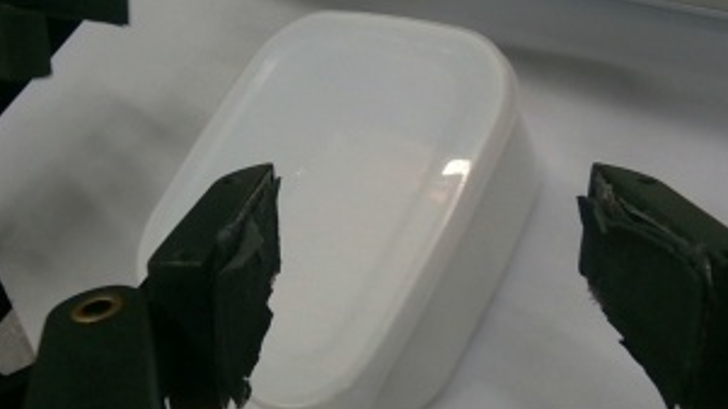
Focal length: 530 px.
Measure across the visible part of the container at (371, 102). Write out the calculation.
Real size ≈ 12.2 cm
Edges: (211, 123), (490, 297)
Apparent size = √((490 - 211)² + (297 - 123)²) = 329 px
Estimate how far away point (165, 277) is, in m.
0.068
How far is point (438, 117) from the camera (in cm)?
15.2
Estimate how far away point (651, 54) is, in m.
0.202
